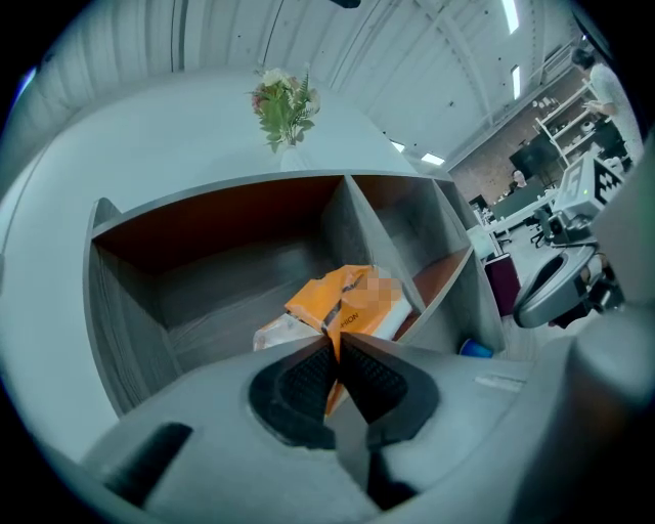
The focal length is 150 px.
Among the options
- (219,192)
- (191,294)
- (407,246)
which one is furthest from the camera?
(407,246)

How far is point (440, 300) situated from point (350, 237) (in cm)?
16.0

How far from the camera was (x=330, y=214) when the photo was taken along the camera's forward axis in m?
0.251

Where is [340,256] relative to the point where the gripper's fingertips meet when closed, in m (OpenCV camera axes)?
(0.011, -0.060, 0.156)

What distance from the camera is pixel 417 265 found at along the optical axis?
1.287 feet

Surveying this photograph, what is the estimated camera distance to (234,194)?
13.6 cm

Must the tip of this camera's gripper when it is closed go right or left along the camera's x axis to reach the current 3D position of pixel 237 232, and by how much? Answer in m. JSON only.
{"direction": "left", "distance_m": 0.136}

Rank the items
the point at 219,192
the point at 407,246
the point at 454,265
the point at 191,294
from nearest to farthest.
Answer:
the point at 219,192 < the point at 191,294 < the point at 454,265 < the point at 407,246

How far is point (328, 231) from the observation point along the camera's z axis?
27.4 cm

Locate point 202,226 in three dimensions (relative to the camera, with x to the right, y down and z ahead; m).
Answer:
(-0.147, -0.039, 0.148)

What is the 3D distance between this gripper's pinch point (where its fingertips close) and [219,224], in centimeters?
17.9

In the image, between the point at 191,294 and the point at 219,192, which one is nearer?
the point at 219,192

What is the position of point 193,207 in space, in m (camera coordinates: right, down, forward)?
(-0.132, -0.052, 0.118)

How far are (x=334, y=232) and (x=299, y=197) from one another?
8.9 centimetres

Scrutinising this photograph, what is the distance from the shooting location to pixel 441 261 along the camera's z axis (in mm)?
359

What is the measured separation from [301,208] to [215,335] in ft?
0.725

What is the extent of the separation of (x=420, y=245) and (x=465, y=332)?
323mm

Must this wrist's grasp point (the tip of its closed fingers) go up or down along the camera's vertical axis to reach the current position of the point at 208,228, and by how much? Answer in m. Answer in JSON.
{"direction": "up", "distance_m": 0.092}

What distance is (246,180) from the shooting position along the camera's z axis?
13.1cm

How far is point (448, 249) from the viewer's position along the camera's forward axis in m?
0.365

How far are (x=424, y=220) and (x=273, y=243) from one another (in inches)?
16.00

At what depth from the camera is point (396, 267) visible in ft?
0.573

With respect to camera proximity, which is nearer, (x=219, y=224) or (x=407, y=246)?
(x=219, y=224)

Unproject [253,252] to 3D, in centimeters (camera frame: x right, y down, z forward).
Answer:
(-12.3, -1.3, 23.5)

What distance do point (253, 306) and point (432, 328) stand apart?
0.413m

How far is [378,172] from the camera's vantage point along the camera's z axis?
0.737 ft
